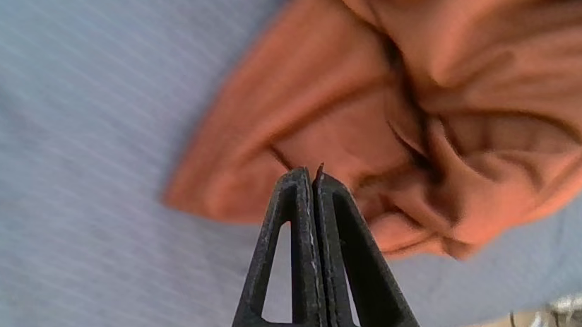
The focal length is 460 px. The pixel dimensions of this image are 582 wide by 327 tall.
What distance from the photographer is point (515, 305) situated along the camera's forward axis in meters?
0.39

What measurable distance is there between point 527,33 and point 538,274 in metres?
0.25

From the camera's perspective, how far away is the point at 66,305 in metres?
0.21

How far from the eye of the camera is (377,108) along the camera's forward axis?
9.70 inches

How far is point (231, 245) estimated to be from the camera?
24.9cm

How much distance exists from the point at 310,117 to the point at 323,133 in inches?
0.42

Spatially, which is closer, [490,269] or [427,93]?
[427,93]

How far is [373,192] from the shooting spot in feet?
0.77

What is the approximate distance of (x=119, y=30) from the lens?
210mm

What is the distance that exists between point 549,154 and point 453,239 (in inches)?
2.14

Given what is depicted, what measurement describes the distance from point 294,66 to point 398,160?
7.4 cm

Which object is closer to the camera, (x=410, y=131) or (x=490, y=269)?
(x=410, y=131)

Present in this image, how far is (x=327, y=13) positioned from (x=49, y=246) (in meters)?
0.17

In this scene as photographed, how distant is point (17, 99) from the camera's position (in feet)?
0.64

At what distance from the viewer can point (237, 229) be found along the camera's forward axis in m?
0.25

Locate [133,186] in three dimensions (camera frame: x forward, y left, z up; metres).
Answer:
(0.218, 0.076, -0.011)

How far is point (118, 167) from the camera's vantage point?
0.21 metres

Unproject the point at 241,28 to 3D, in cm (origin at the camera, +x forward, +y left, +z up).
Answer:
(23.7, 2.5, 6.7)

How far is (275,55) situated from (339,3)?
1.55 inches

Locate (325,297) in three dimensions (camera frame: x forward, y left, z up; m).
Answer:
(0.086, -0.006, -0.026)

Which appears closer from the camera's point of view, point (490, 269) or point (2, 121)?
point (2, 121)
